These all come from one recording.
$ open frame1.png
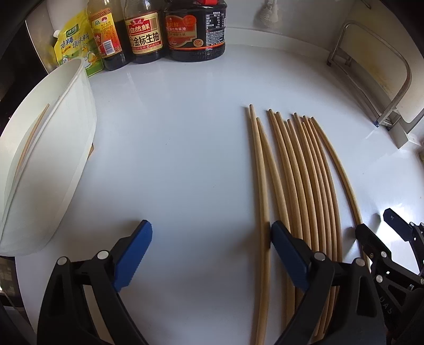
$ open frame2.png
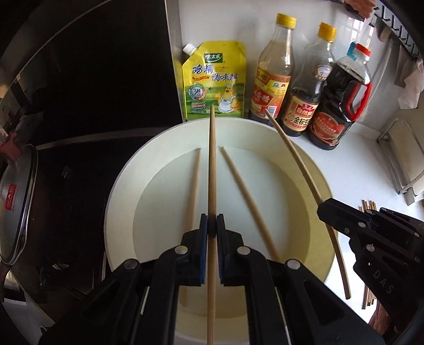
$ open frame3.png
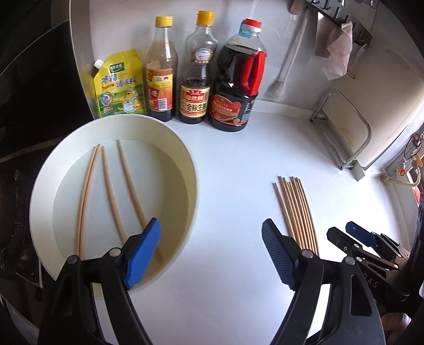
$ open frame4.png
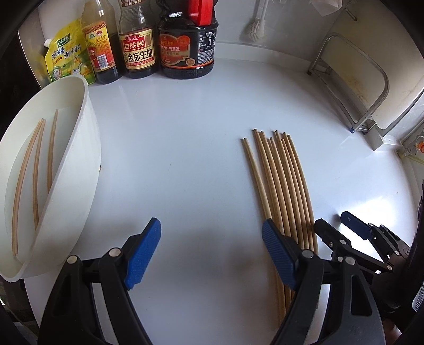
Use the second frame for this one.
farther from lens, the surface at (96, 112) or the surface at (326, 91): The surface at (96, 112).
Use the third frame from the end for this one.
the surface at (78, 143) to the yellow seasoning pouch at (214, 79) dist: 38 centimeters.
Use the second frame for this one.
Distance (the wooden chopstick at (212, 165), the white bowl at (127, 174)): 12 centimeters.
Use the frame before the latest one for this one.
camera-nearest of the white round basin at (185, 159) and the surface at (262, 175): The white round basin at (185, 159).
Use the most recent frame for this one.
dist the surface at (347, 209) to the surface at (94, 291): 34 centimeters.
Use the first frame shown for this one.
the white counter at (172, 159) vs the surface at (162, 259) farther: The white counter at (172, 159).
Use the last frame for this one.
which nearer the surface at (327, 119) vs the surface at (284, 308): The surface at (284, 308).
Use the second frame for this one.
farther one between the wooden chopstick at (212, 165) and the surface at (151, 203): The surface at (151, 203).
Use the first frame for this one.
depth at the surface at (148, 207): 12 centimeters.
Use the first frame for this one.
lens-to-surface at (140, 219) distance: 12 centimeters.
